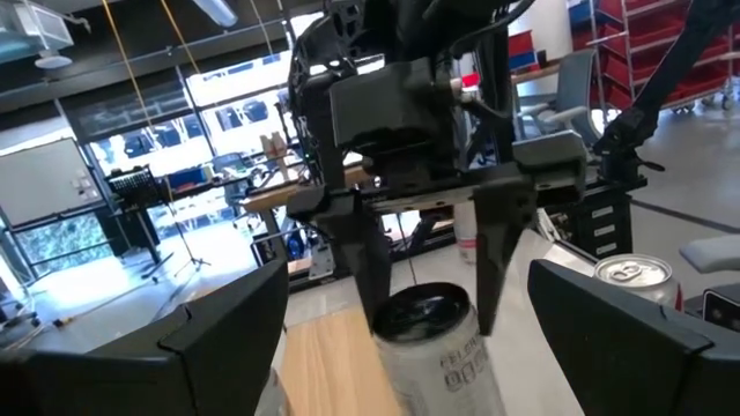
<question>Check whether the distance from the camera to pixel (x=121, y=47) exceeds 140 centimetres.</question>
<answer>yes</answer>
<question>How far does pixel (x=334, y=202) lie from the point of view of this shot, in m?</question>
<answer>0.246 metres</answer>
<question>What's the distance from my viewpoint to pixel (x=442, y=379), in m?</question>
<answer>0.185 metres</answer>
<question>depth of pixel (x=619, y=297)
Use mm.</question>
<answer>78 millimetres</answer>
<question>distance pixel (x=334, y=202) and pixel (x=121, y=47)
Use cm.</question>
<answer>406.8 centimetres</answer>
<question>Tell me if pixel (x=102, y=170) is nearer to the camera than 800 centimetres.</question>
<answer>yes</answer>
